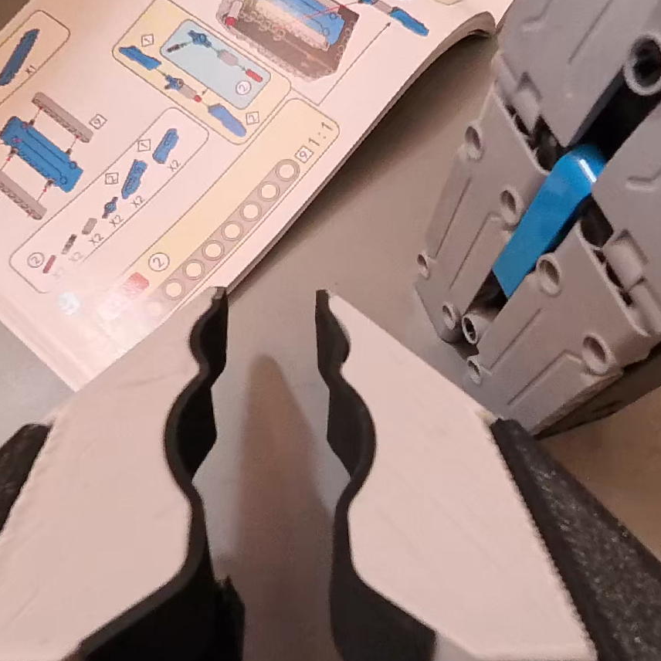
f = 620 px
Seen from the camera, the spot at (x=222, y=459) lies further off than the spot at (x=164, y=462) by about 8 cm.
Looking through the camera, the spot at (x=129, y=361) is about 11 cm away.
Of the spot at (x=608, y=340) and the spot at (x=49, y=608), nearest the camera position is the spot at (x=49, y=608).
